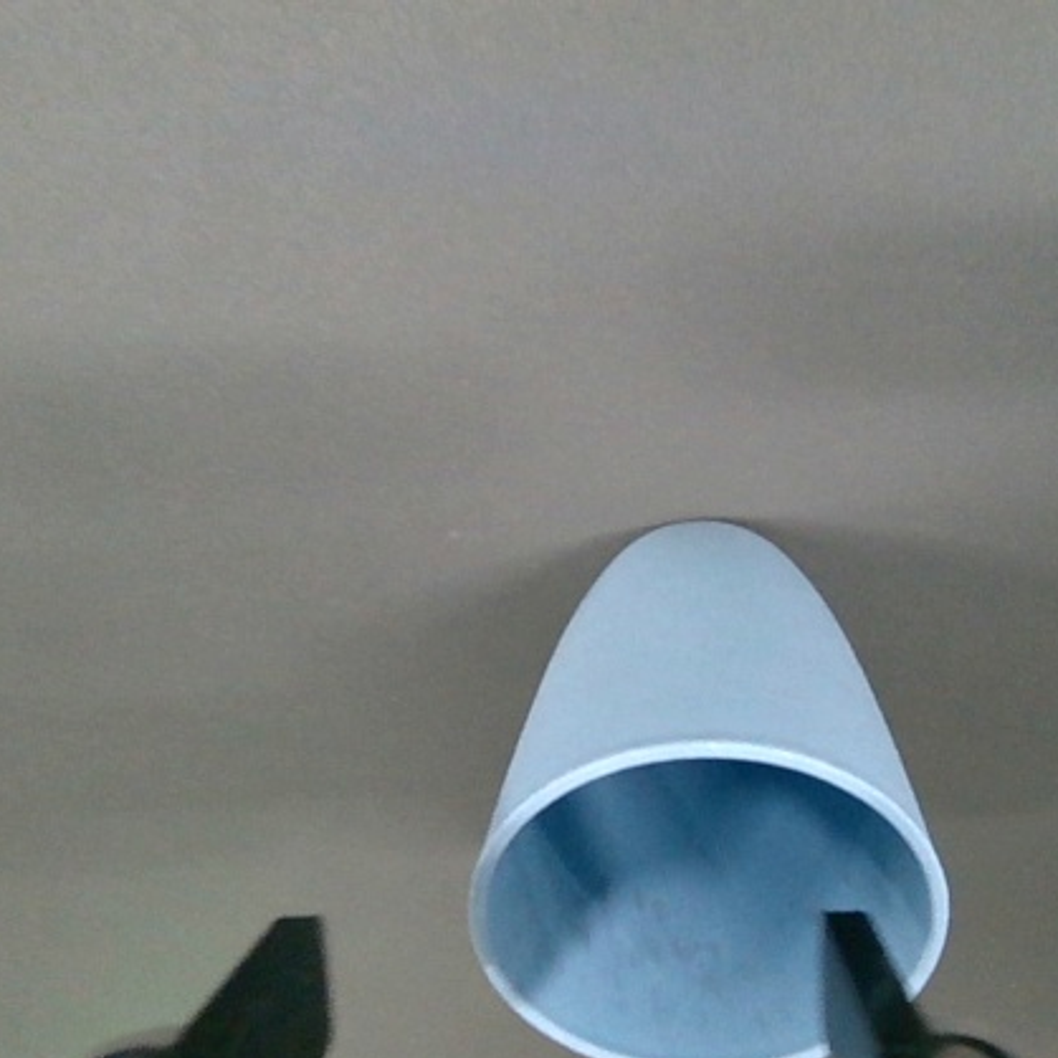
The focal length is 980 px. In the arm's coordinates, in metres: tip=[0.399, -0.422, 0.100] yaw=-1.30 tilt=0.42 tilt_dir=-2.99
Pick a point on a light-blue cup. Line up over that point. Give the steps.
Light-blue cup: pixel (694, 737)
Spot straight below the gripper: (594, 842)
Offset right in the image ≈ 0.019 m
Offset up in the image ≈ 0.053 m
Image right, in the arm's axes = (cos(yaw), sin(yaw)) = (cos(-1.30), sin(-1.30)) = (0.267, -0.964)
Image up, in the arm's axes = (-sin(yaw), cos(yaw)) = (0.964, 0.267)
Move = offset right × image right + offset up × image up = 0.019 × (0.267, -0.964) + 0.053 × (0.964, 0.267) = (0.056, -0.004) m
Target = tip + move = (0.399, -0.422) + (0.056, -0.004) = (0.455, -0.426) m
Distance to move = √(0.056² + (-0.004)²) = 0.056 m
Lined up before moving (within 0.02 m)? 0.056 ≥ 0.02, so no
